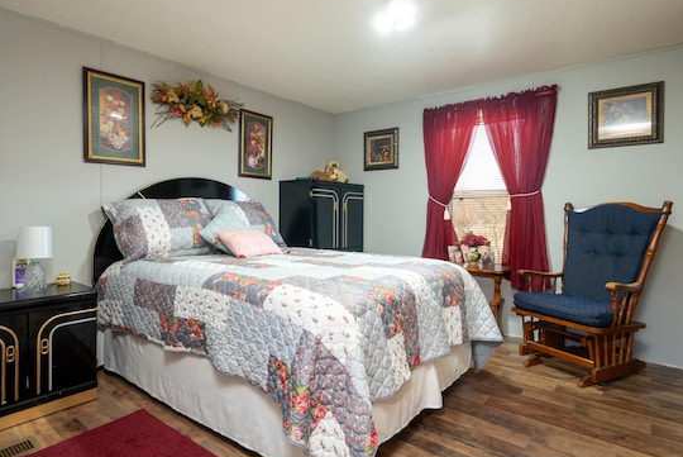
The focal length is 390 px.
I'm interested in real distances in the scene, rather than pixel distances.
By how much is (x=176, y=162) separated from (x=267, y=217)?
0.90 metres

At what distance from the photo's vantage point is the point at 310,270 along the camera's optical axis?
2168 mm

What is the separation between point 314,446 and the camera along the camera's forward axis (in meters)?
1.42

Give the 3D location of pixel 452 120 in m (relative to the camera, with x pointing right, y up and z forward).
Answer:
(1.12, 1.10, 4.10)

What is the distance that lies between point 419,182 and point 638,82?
1978 millimetres

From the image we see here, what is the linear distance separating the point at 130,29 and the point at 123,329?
203cm

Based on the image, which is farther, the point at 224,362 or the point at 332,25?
the point at 332,25

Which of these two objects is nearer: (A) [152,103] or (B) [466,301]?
(B) [466,301]

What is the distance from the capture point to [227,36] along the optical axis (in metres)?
2.80

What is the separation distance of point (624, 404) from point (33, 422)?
3.38m

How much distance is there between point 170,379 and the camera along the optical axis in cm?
218

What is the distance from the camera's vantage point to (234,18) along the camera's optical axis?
8.36ft

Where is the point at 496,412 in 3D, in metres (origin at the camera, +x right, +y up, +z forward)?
(0.88, -1.05, 2.30)

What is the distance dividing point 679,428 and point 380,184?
3.23 m

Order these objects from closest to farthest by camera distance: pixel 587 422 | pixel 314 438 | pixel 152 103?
pixel 314 438, pixel 587 422, pixel 152 103

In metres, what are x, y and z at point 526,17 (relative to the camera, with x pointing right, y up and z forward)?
(1.18, 1.35, 2.60)

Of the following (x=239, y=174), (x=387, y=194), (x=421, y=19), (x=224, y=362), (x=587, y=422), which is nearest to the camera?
(x=224, y=362)

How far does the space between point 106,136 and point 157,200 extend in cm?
60

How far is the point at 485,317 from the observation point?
2.55 m

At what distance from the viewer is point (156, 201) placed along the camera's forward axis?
9.42 feet

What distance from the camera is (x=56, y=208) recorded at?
259 cm

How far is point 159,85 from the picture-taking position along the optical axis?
3.17 m

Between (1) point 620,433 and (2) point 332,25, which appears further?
(2) point 332,25
